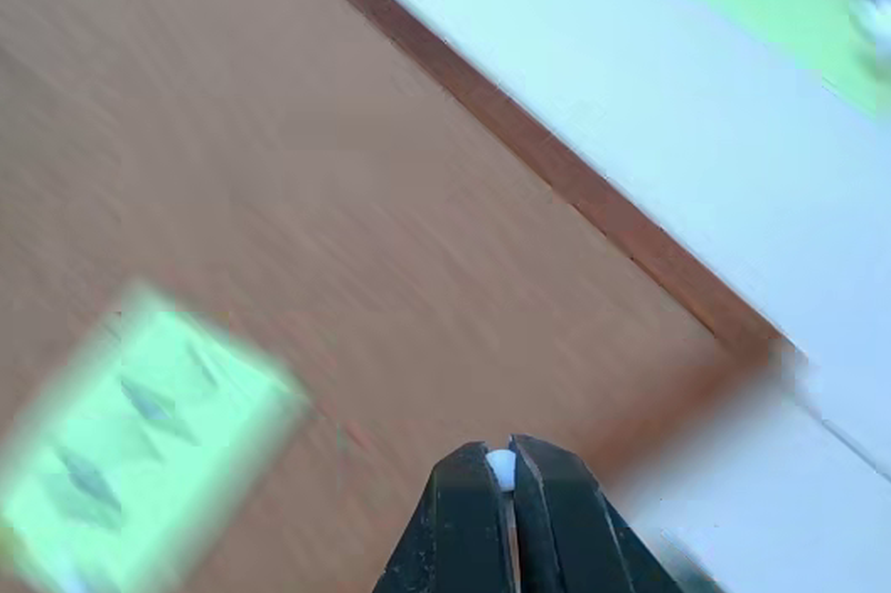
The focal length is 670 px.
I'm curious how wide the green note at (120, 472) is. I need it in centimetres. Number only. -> 8
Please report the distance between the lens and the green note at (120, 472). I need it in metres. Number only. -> 0.17
